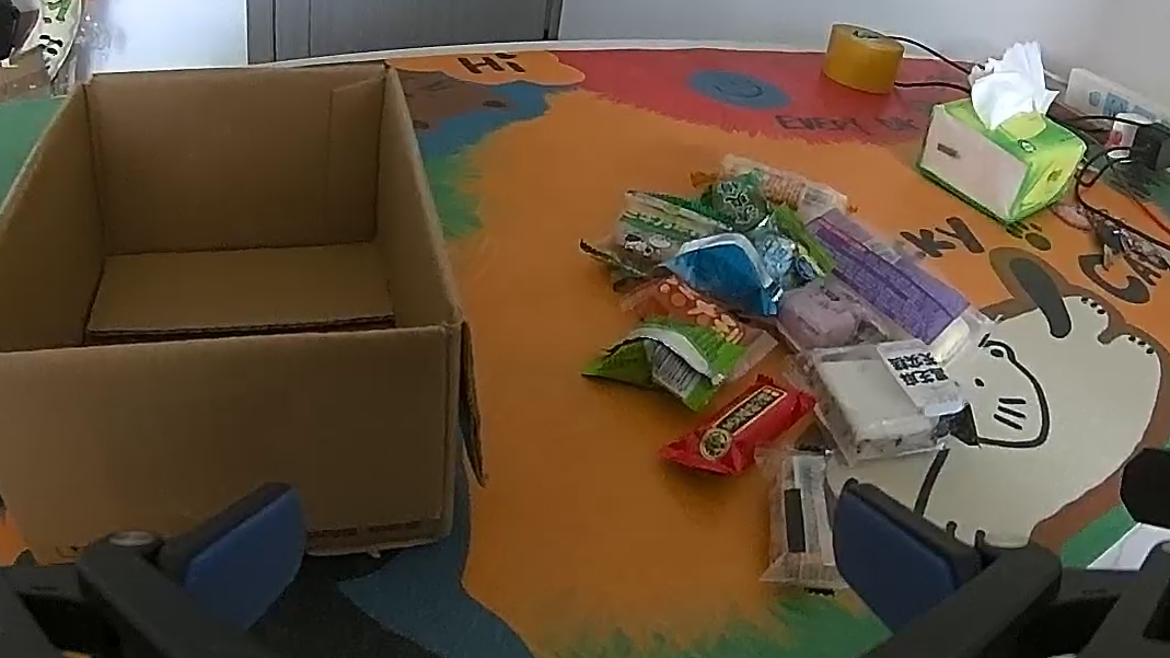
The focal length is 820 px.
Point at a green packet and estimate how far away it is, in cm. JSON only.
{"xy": [685, 359], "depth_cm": 33.2}
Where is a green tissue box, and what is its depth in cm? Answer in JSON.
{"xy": [1019, 166], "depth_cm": 52.8}
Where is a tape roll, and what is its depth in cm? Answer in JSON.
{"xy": [861, 58], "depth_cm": 75.1}
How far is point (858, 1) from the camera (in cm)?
123.8
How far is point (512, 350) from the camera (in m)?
0.366
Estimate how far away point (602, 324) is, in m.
0.391
